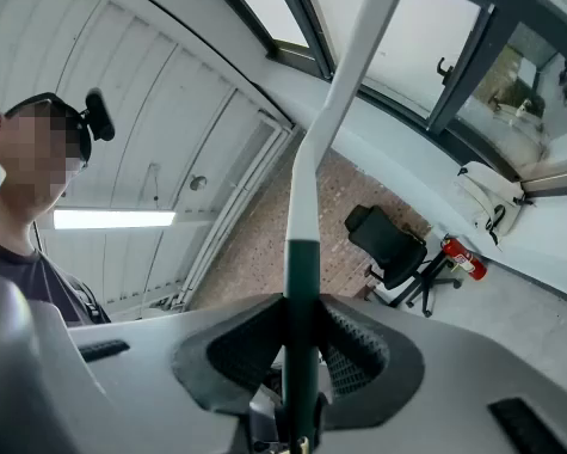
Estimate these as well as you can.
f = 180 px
Prompt: Find how much deeper pixel column 256, row 94 is than the handle at pixel column 302, row 280 in this image. I need it in meters.
Response: 1.54 m

Prompt: Can you tell me whether pixel column 197, row 171 or pixel column 451, row 286 is closer to the camera?
Response: pixel column 451, row 286

Prompt: Distance of pixel column 275, row 140 from the lens (meters)?
Response: 2.15 m

Prompt: Depth of pixel column 330, row 171 from the viewer (meters)?
Response: 2.23 m

Prompt: Tell me how far into the scene pixel column 263, row 170 sits, measured from the camera. I need it in meters.
Response: 2.40 m

Prompt: Estimate the camera's range to pixel column 327, row 165. I need it in meters.
Response: 2.23 m

Prompt: What distance is there between pixel column 451, row 286 and the handle at pixel column 302, row 280 (meters)?
Response: 2.04 m

